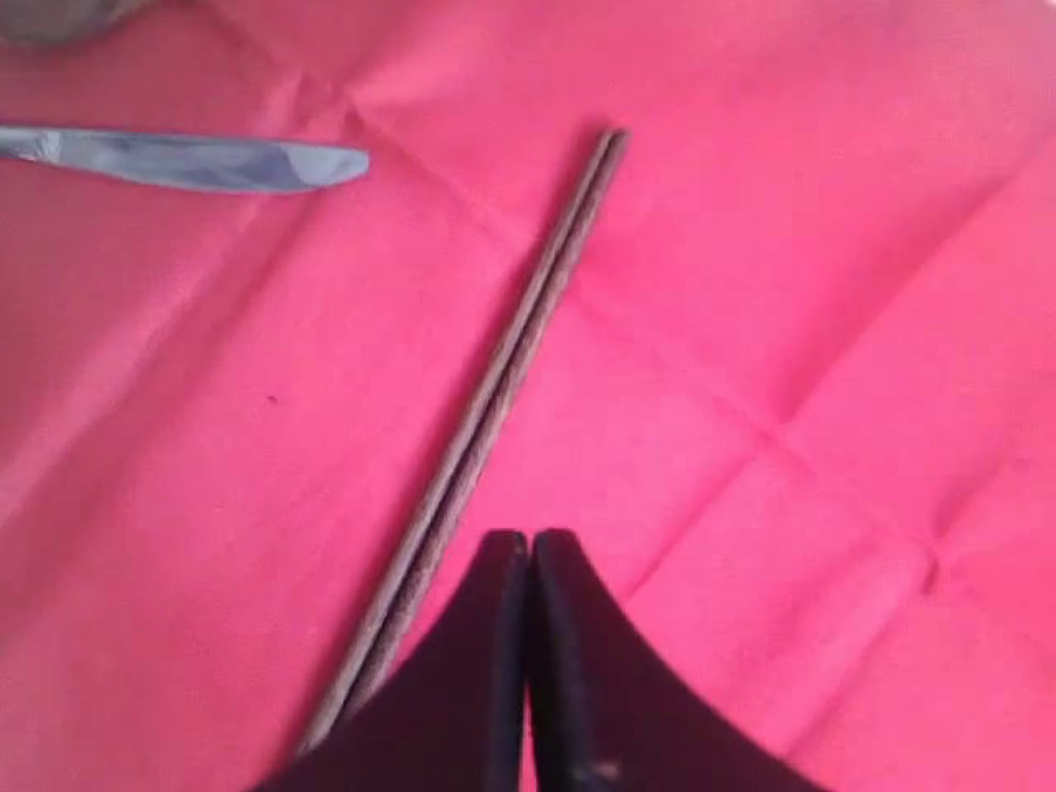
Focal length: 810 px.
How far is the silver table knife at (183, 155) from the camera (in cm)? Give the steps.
Real span: about 1.6 cm
Edge pixels: (182, 186), (185, 135)
Apparent span = sqrt((185 - 182)^2 + (186 - 135)^2) = 51 px
Distance from the camera = focal length * real span / apparent span = 810 * 1.6 / 51 = 25.4 cm
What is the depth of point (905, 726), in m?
0.207
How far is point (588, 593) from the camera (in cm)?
9.6
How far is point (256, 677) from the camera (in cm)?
22.8
